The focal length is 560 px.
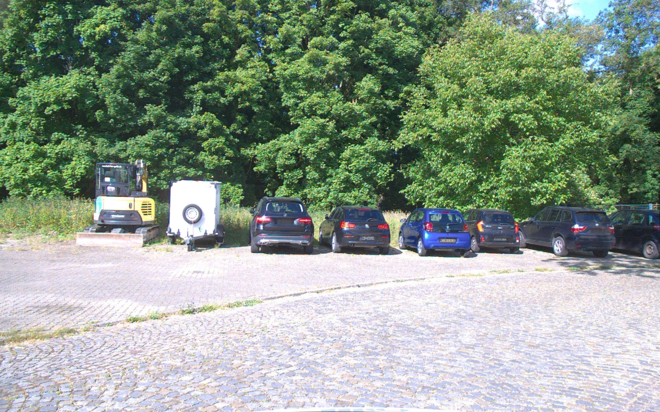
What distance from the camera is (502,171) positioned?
27190 millimetres

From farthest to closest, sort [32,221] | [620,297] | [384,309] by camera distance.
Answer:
[32,221], [620,297], [384,309]

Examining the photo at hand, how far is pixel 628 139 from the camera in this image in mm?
43982

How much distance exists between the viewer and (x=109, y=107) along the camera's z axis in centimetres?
2696

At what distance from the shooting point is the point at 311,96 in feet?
97.5

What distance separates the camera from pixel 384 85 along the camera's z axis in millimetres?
37144

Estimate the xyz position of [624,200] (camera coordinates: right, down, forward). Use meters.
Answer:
(22.54, -0.14, 43.34)

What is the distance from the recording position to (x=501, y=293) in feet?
33.3

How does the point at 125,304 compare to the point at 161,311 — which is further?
the point at 125,304

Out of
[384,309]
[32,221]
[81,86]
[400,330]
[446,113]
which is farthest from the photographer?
[446,113]

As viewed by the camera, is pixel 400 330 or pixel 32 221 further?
pixel 32 221

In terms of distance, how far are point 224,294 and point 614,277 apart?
9368mm

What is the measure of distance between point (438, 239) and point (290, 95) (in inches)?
604

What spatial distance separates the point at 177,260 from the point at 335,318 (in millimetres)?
8137

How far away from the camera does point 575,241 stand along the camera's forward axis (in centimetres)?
1866

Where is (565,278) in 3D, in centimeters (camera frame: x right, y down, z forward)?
(529, 167, 1275)

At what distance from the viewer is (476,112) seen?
26.6 m

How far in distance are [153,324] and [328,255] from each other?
30.6 ft

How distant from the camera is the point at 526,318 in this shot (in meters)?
7.84

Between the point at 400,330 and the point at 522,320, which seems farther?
the point at 522,320

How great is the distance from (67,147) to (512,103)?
2110 centimetres

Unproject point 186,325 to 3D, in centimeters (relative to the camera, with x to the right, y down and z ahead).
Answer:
(-188, 149, 701)

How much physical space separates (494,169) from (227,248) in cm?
1560
